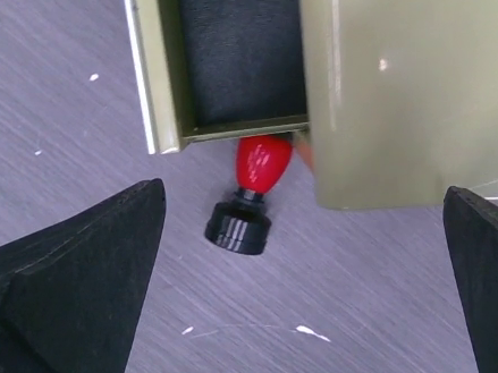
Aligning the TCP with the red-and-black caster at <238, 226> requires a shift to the left.
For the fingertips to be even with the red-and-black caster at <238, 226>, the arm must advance 69mm.
